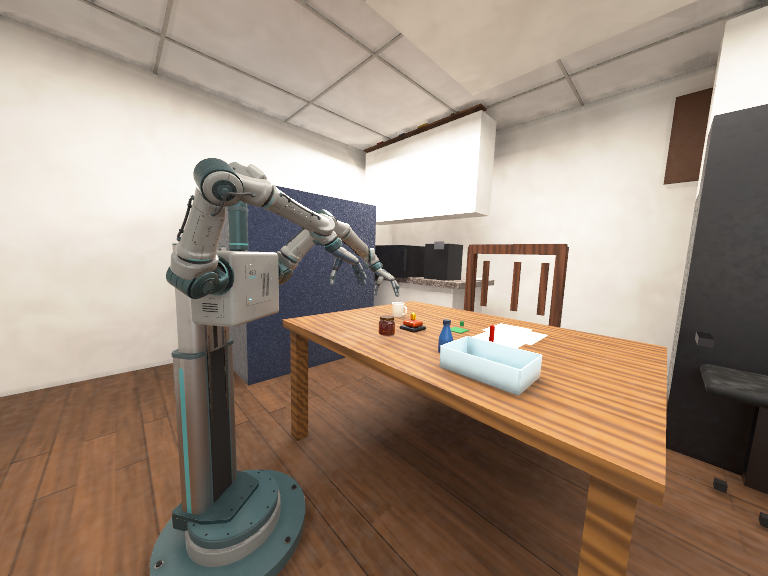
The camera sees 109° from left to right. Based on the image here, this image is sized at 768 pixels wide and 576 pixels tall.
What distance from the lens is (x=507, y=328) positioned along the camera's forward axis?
1.548 meters

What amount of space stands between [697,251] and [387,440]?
6.946 ft

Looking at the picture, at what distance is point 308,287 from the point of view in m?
2.635

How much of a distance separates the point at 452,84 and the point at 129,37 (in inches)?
100.98

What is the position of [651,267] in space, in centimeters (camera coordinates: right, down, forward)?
(239.8, -18.4, 245.4)

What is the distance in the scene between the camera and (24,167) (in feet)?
6.605

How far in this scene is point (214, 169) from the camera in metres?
0.616

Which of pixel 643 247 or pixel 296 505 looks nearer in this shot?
pixel 296 505

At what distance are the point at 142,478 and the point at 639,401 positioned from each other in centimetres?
211.4

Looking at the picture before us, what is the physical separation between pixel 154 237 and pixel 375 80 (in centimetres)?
249.8

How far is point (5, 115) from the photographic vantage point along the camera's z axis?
6.346ft

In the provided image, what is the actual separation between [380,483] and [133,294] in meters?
2.696

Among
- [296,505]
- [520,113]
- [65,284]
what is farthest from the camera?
[520,113]

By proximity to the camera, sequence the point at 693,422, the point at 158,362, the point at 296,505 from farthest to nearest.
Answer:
the point at 158,362
the point at 693,422
the point at 296,505

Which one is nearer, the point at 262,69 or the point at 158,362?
the point at 262,69

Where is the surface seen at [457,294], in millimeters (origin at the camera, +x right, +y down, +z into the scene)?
(750, 66, 2794)

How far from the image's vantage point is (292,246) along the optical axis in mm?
1142

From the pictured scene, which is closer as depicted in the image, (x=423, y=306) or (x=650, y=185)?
(x=423, y=306)

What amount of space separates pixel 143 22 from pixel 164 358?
2716 millimetres

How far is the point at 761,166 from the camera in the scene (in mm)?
1394

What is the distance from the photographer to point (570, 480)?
1430 mm

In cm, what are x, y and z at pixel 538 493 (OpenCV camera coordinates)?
(75.9, 100.9, 134.4)

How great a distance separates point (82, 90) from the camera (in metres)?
2.166
